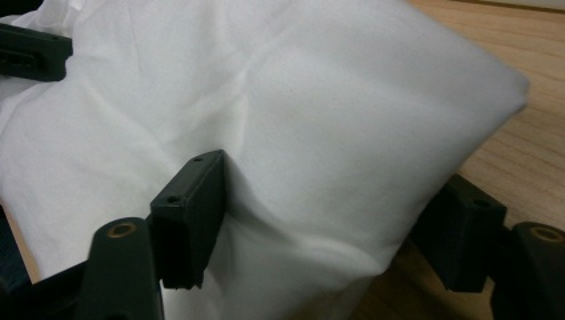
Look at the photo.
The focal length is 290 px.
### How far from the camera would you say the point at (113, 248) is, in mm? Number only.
62

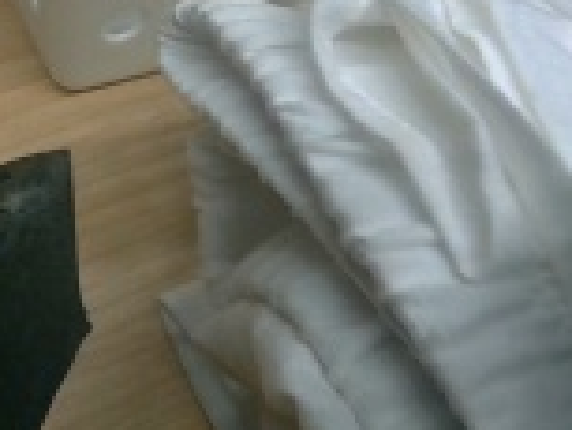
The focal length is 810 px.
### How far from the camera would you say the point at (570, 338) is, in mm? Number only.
94

